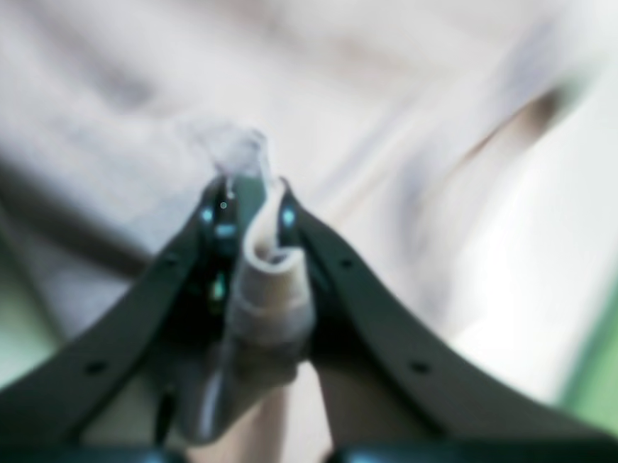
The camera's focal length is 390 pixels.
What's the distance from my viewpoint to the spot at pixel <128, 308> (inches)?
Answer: Maybe 2.7 inches.
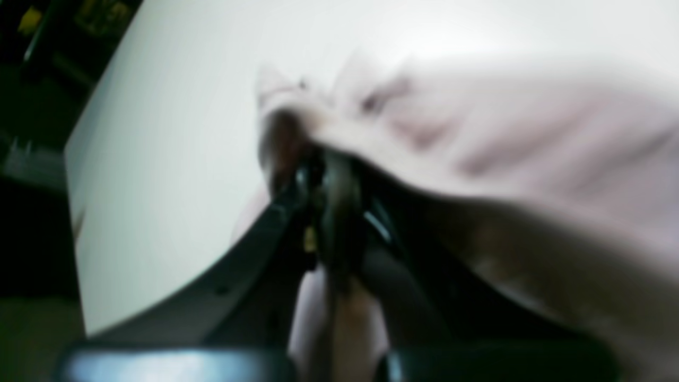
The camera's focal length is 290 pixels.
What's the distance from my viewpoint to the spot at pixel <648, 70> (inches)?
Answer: Maybe 3.9 inches.
